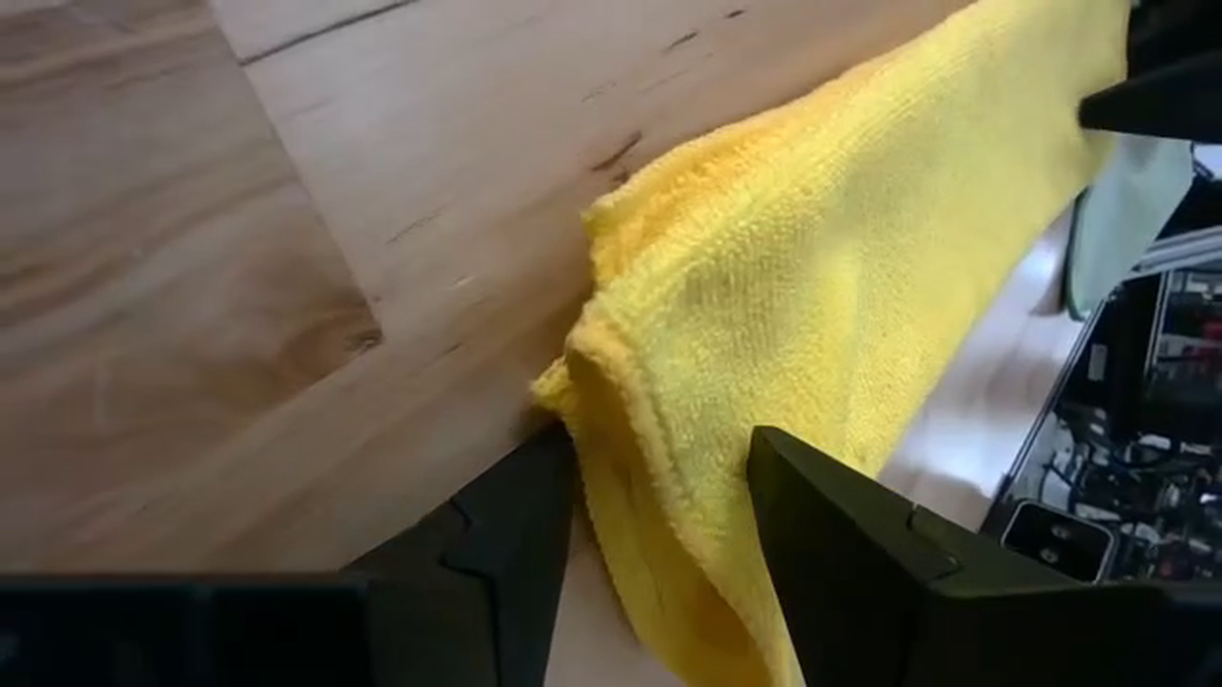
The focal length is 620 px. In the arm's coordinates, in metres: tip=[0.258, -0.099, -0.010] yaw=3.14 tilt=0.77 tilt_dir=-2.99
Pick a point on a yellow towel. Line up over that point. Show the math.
Yellow towel: pixel (812, 245)
Going straight down, the gripper lands at: (672, 456)
Offset right in the image ~ 0.035 m
Offset up in the image ~ 0.035 m
Image right, in the arm's axes = (cos(yaw), sin(yaw)) = (cos(3.14), sin(3.14)) = (-1.000, 0.002)
Image up, in the arm's axes = (-sin(yaw), cos(yaw)) = (-0.002, -1.000)
Move = offset right * image right + offset up * image up = 0.035 * (-1.000, 0.002) + 0.035 * (-0.002, -1.000) = (-0.035, -0.035) m
Target = tip + move = (0.258, -0.099) + (-0.035, -0.035) = (0.223, -0.134) m
Distance to move = sqrt((-0.035)**2 + (-0.035)**2) = 0.049 m
Lined up before moving (within 0.02 m)? 0.049 >= 0.02, so no
